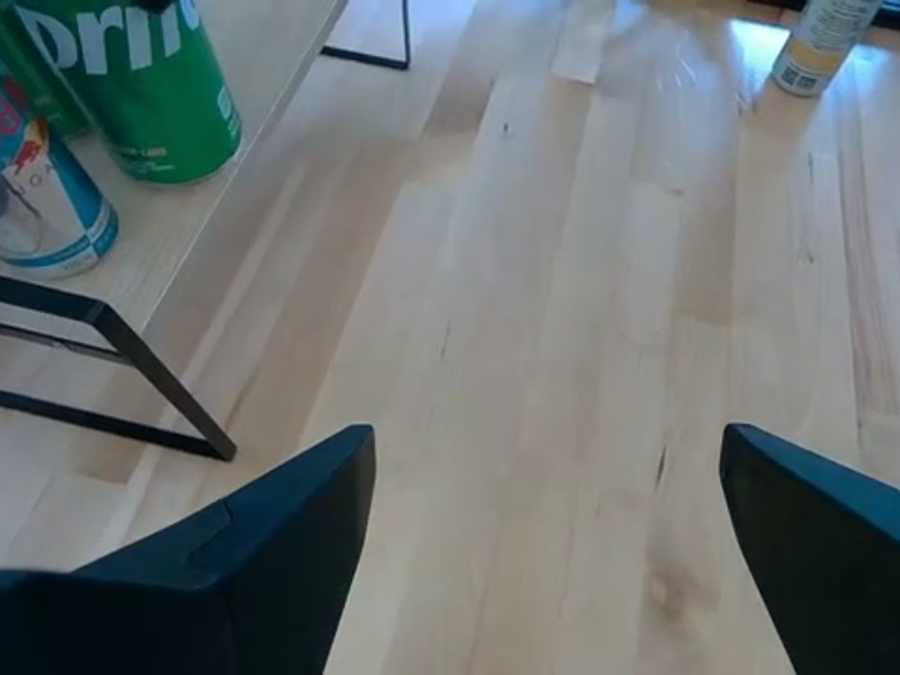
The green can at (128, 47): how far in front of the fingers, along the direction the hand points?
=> 17.3 centimetres more.
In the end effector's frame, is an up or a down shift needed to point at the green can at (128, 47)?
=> Shift up.
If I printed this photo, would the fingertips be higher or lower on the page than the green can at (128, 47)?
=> In the photo, the fingertips appear lower than the green can at (128, 47).
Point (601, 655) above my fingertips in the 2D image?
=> No.
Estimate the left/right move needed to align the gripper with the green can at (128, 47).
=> That's 15.6 centimetres left.
